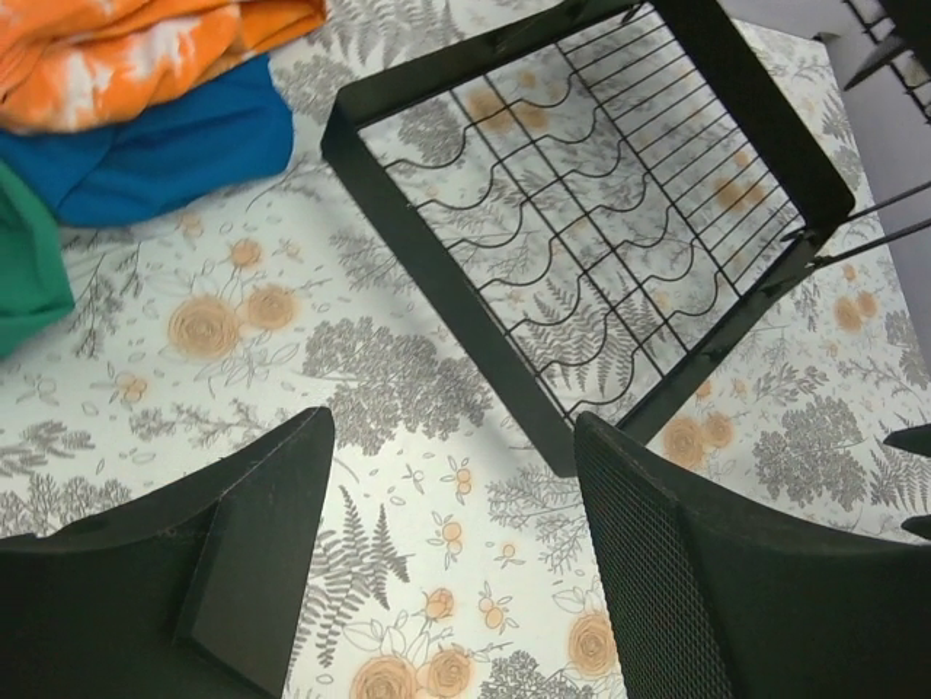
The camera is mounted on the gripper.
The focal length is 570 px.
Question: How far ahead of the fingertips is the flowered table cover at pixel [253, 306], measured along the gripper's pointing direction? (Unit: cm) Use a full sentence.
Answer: Looking down the gripper's axis, the fingertips are behind the flowered table cover at pixel [253, 306] by 16.8 cm.

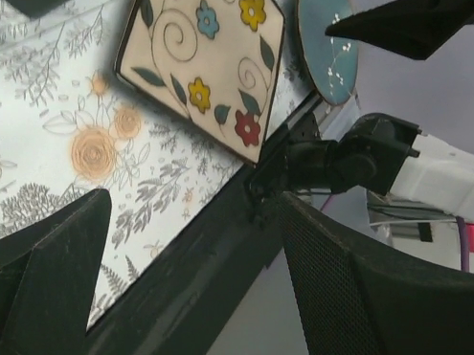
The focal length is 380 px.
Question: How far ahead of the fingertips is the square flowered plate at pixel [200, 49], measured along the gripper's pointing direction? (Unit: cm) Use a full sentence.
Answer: Looking down the gripper's axis, the fingertips are behind the square flowered plate at pixel [200, 49] by 23.2 cm.

